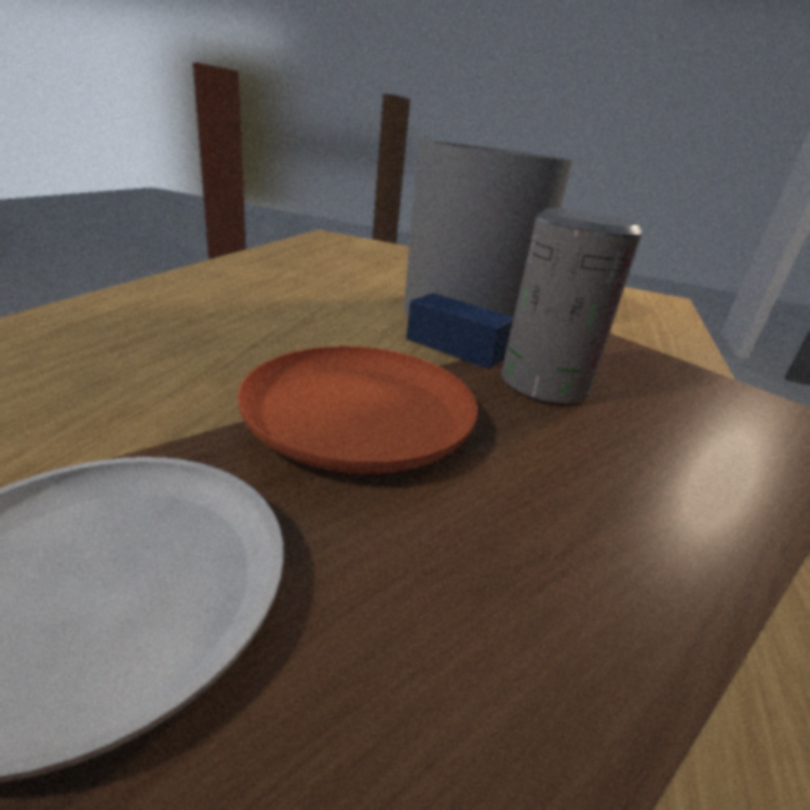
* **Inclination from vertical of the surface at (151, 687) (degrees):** 90
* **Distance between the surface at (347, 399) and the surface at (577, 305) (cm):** 15.6
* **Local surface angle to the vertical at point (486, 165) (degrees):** 0
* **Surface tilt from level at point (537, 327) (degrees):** 90
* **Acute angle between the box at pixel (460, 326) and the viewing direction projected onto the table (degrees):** 58
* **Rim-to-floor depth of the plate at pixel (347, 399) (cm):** 1.4
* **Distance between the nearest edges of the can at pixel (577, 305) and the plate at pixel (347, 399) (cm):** 5.0
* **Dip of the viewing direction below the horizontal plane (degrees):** 29
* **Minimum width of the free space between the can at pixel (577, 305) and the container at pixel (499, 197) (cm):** 5.9
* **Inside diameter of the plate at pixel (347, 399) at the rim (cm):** 13.7
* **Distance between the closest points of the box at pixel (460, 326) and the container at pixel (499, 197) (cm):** 0.6
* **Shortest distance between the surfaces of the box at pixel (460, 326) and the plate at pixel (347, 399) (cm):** 6.0
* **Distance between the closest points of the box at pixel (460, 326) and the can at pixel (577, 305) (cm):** 1.0
